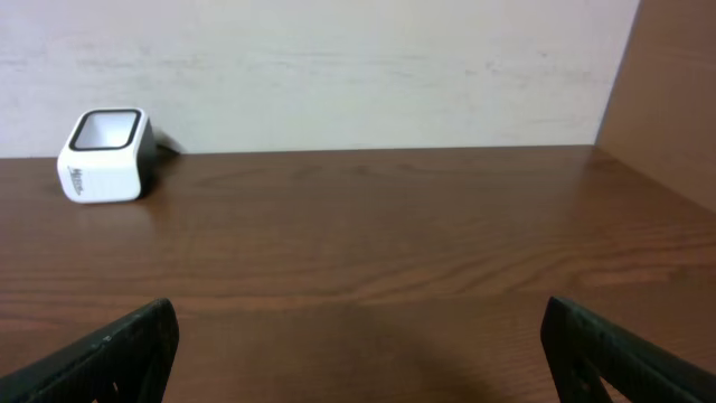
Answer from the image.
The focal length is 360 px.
what depth is the white barcode scanner near (105, 156) at
Answer in millimetres. Digits only. -> 416
Give me the range from the camera to the brown side wall near (671, 91). Answer in millimetres. Digits only. -> 506
Can you tell me which is farther away, the point at (511, 328) or the point at (166, 47)? -> point at (166, 47)
I need to know which is nearer the camera, the point at (659, 378) or the point at (207, 254). -> point at (659, 378)
What's nearer the camera in this picture, the point at (620, 338) or the point at (531, 78)? -> point at (620, 338)
What's the camera's distance to the point at (253, 30) (millimetres)? Digits only. -> 491
